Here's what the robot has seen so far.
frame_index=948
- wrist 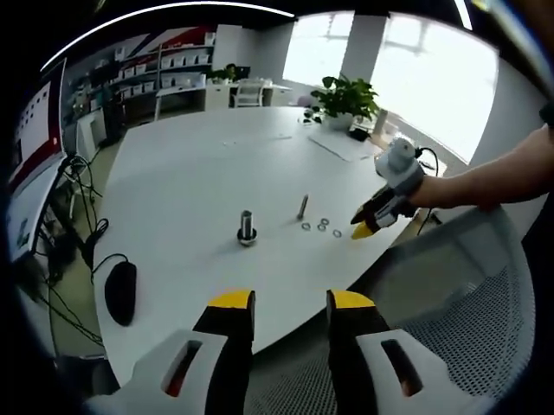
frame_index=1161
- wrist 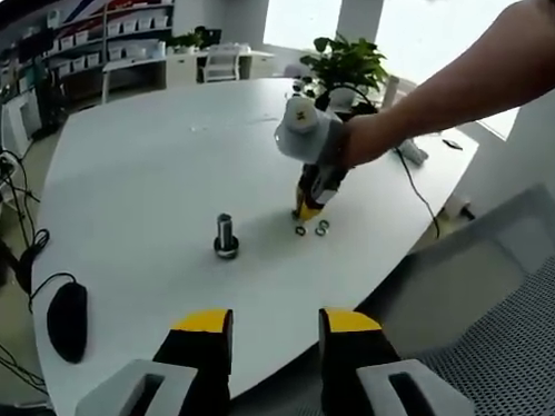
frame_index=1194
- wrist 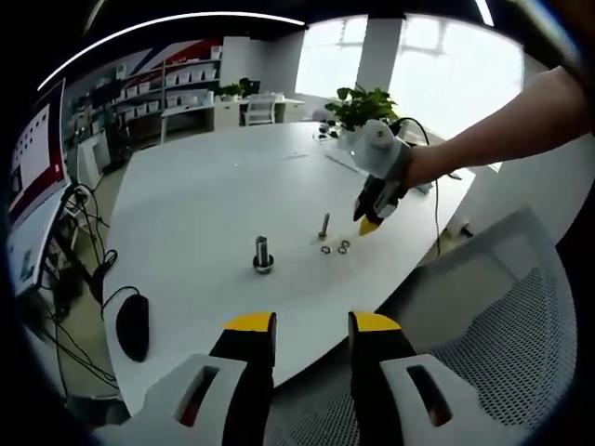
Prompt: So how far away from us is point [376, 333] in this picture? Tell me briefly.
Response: The camera sees point [376, 333] at a depth of 8.0 centimetres.

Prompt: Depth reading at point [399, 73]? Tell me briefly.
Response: Point [399, 73] sits 201.3 centimetres from the camera.

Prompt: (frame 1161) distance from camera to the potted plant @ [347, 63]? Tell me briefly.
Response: Seen from the camera, the potted plant @ [347, 63] lies at a depth of 87.7 centimetres.

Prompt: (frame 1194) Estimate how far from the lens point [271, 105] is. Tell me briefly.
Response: The distance between the lens and point [271, 105] is 287.4 centimetres.

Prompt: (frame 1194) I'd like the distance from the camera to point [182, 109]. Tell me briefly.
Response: Point [182, 109] has a depth from the camera of 219.2 centimetres.

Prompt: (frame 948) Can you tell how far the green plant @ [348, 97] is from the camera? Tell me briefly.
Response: From the lens, the green plant @ [348, 97] is about 86.3 centimetres away.

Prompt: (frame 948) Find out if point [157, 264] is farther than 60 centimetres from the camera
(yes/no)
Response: no

